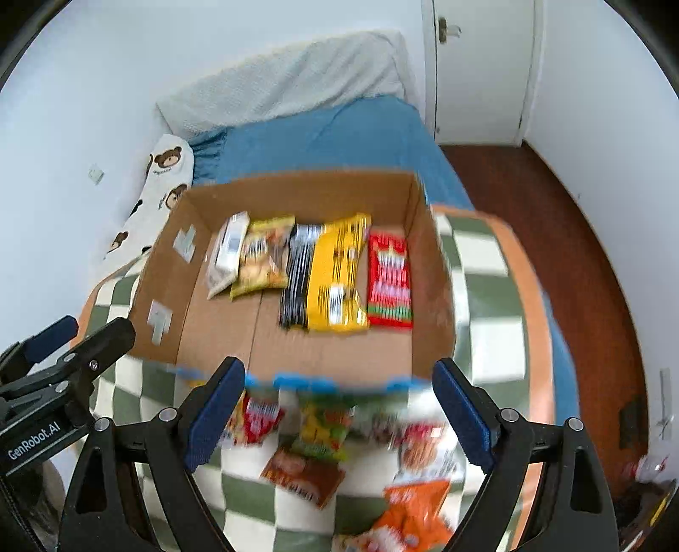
[INFO] point (217, 84)-to-point (444, 99) depth gap: 275 mm.
[INFO] point (351, 384)-to-point (378, 265) depth gap: 45 mm.
[INFO] point (360, 503)-to-point (512, 265) depth gap: 98 mm.
[INFO] distance from camera to point (298, 419): 284 mm.
[INFO] spatial distance point (512, 265) to point (217, 84): 1667 mm.
